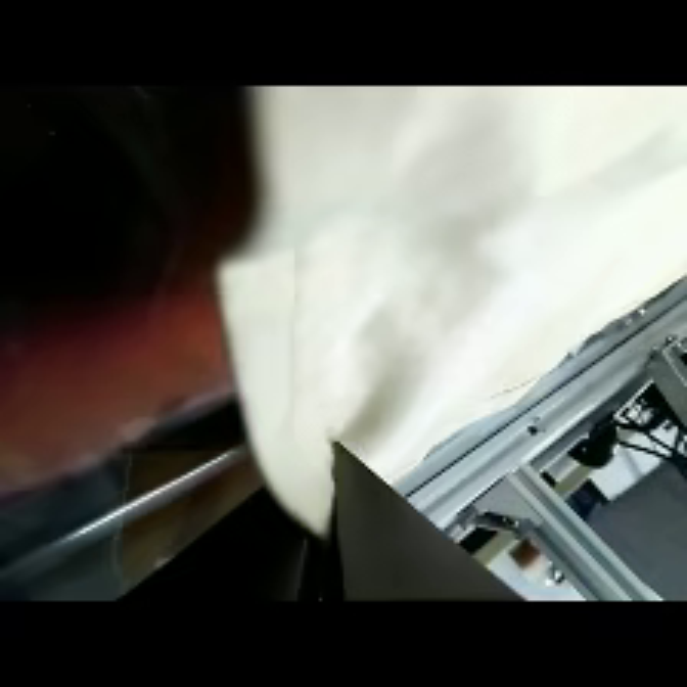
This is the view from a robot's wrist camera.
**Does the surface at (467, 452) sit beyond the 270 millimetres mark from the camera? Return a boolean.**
true

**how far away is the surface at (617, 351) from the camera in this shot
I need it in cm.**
47.1

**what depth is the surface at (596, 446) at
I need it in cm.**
70.2

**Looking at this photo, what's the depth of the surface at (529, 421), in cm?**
42.3

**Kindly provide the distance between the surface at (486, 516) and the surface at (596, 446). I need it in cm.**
35.4

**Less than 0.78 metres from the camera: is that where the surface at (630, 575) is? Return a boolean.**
true

